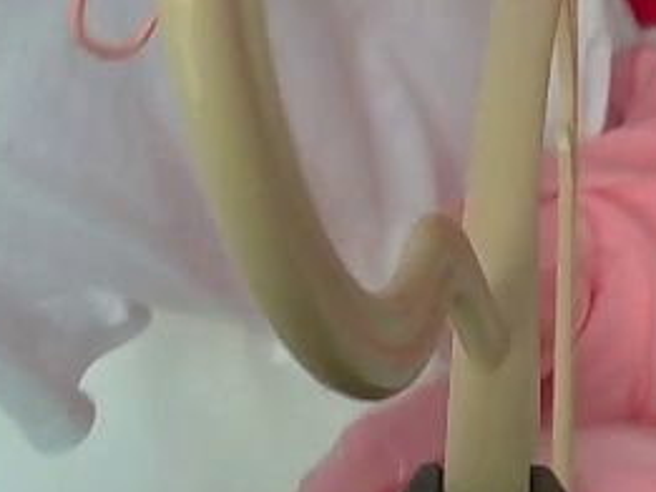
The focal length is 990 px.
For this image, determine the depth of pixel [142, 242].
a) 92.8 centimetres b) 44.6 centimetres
b) 44.6 centimetres
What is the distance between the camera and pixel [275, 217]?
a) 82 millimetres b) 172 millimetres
a) 82 millimetres
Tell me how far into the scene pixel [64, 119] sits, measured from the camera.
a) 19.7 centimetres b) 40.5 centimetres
b) 40.5 centimetres
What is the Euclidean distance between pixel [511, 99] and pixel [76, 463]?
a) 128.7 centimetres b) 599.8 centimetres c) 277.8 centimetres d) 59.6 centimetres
d) 59.6 centimetres
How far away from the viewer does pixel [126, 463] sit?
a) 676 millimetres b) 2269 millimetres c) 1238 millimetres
a) 676 millimetres
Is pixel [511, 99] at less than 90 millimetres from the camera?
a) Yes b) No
b) No
